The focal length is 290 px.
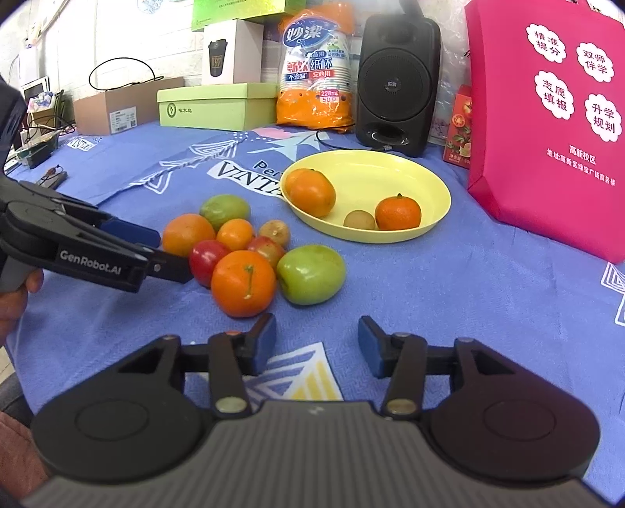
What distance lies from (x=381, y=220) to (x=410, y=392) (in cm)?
19.6

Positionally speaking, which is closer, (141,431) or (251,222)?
(141,431)

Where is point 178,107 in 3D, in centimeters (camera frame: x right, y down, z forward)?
(-29.8, -31.4, 53.1)

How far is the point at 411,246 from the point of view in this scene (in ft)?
0.81

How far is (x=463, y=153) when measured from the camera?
1.266 ft

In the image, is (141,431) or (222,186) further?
(222,186)

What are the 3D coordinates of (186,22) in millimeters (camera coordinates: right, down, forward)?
(-360, -643, 567)

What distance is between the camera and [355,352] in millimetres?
154

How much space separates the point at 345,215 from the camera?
27.9 cm

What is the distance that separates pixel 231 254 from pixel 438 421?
147mm

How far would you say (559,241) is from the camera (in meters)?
0.26

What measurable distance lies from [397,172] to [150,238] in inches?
11.61

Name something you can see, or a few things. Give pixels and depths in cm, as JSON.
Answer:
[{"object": "shallow yellow plastic plate", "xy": [391, 172], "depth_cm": 35.8}, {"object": "stemmed orange", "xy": [243, 288], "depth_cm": 15.7}]

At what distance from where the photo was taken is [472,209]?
293 mm

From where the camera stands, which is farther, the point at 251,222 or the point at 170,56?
the point at 170,56

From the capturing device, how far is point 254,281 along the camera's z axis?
16.2 cm

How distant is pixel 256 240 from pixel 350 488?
183 mm

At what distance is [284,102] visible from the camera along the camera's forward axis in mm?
493
